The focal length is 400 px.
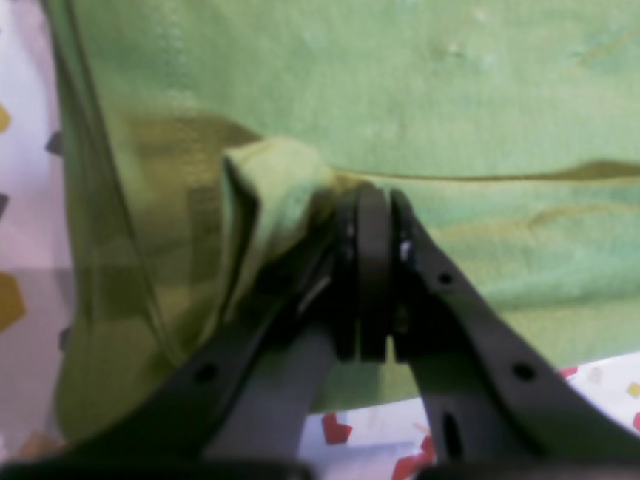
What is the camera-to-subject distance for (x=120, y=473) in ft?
0.133

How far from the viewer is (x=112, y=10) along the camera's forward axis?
0.099 meters

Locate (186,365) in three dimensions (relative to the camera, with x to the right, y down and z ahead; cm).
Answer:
(-2.2, 2.1, 6.9)

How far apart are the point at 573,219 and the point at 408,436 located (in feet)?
0.302

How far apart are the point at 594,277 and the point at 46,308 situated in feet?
0.566

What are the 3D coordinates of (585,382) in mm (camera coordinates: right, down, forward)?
(100, 54, 140)

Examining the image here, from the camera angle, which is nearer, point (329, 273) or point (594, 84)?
point (329, 273)

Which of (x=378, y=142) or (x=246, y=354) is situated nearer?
(x=246, y=354)

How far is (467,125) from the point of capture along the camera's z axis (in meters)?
0.124

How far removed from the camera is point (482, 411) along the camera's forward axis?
63 mm

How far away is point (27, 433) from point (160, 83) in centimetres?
9.6

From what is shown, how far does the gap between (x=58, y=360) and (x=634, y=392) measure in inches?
7.69

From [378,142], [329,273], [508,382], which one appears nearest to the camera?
[508,382]

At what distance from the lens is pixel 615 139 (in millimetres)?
133

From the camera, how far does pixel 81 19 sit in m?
0.100

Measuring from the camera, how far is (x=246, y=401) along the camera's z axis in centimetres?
6.6

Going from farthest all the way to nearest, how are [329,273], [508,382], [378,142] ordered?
[378,142]
[329,273]
[508,382]

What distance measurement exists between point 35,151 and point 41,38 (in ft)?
0.084

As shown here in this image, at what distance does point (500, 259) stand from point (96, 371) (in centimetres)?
12.2

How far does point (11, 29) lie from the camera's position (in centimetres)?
9.9

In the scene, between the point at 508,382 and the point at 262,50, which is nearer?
the point at 508,382

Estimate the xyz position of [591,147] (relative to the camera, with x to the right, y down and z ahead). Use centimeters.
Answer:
(9.7, -3.3, 13.3)

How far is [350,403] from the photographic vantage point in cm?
12.3
